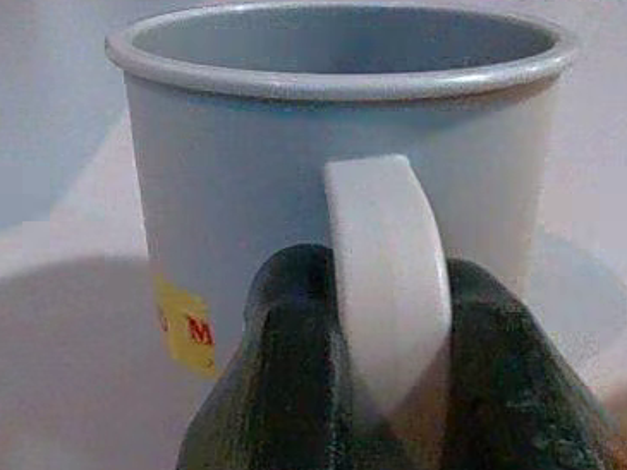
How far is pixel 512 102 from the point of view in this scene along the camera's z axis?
0.110 meters

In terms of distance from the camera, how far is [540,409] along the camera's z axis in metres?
0.064

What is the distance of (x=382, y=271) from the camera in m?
0.076

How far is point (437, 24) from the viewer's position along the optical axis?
16.4cm

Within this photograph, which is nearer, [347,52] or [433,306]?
[433,306]

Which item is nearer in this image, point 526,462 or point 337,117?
point 526,462

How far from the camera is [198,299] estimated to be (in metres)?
0.132

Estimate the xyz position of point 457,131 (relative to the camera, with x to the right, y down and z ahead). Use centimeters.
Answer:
(2.2, -1.6, 10.5)

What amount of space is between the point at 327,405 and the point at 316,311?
0.048ft

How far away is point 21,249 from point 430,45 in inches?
5.31

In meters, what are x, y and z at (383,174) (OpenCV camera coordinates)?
(0.010, -0.008, 0.094)

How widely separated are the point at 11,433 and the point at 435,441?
0.110m

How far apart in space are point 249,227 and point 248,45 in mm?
75

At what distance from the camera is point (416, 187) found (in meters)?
0.091

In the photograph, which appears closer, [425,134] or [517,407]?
[517,407]

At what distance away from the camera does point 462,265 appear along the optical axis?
9.4cm

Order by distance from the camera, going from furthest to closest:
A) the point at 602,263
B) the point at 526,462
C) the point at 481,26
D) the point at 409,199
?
the point at 602,263 > the point at 481,26 > the point at 409,199 > the point at 526,462

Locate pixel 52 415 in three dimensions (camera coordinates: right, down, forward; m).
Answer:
(-0.058, 0.040, 0.155)

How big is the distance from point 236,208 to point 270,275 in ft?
0.058

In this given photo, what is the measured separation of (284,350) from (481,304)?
24 millimetres

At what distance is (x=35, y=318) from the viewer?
0.605 ft

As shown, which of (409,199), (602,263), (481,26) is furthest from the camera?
(602,263)

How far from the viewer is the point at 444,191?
0.110m
